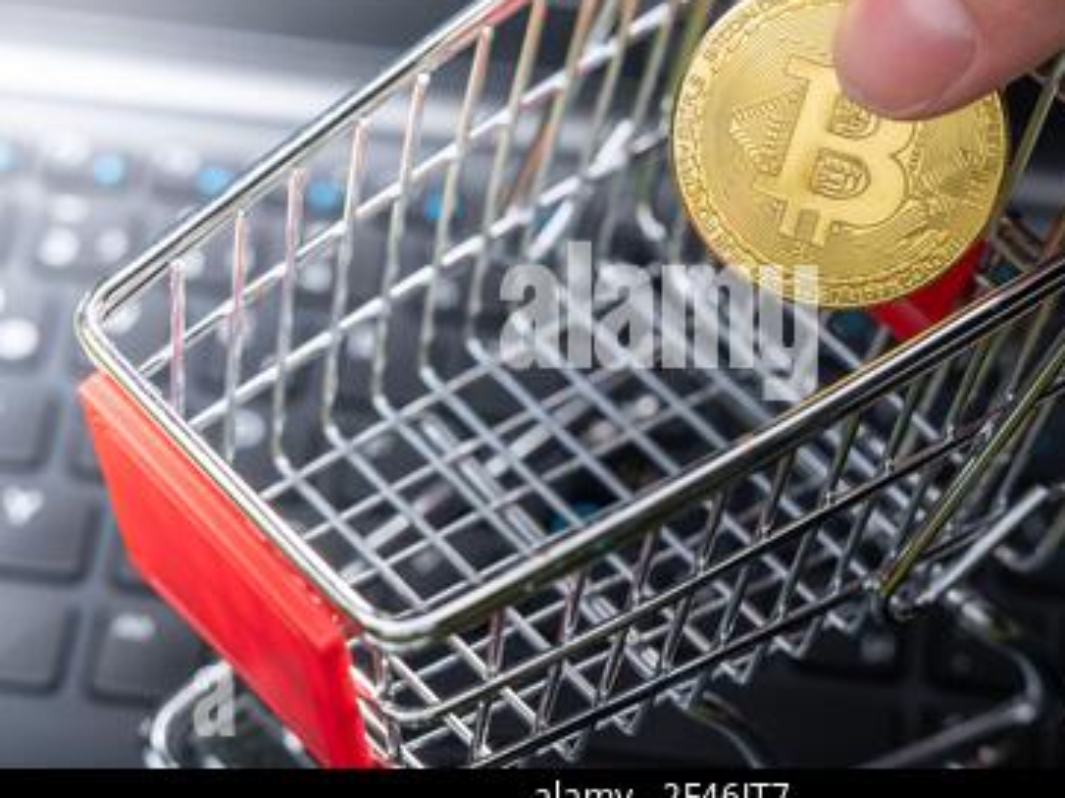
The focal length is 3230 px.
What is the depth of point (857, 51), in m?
0.348
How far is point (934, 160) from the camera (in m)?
0.382
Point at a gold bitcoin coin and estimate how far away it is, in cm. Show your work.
Position in the image: (825, 160)
Opposite edges: (695, 57), (954, 263)
Span in the image = sqrt((954 - 695)^2 + (263 - 57)^2) = 331 px
Actual span ≈ 3.9 cm
Depth = focal length * actual span / span in the image = 3230 * 3.9 / 331 = 38.1 cm
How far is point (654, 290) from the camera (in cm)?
44.6
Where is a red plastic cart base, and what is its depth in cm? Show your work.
Position in the image: (228, 578)
Opposite edges: (83, 384), (369, 764)
Span in the image = sqrt((369 - 83)^2 + (764 - 384)^2) = 476 px
Actual span ≈ 5.2 cm
Depth = focal length * actual span / span in the image = 3230 * 5.2 / 476 = 35.3 cm
